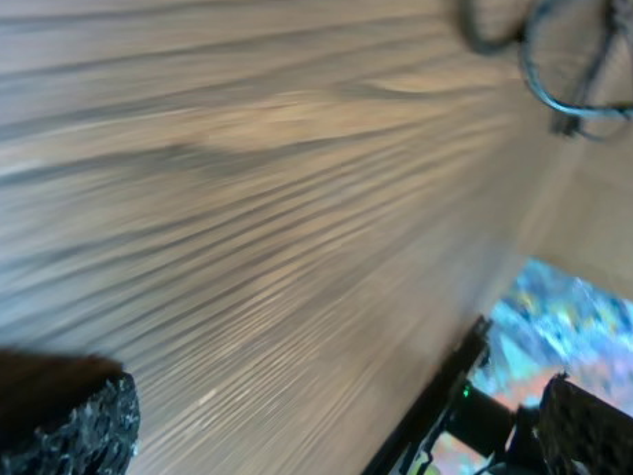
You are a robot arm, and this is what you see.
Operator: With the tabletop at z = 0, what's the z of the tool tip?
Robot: The fingertips are 39 mm off the tabletop.
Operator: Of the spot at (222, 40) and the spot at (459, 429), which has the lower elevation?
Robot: The one that's lower is the spot at (222, 40).
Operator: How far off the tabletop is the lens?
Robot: The lens's height over the tabletop is 65 mm.
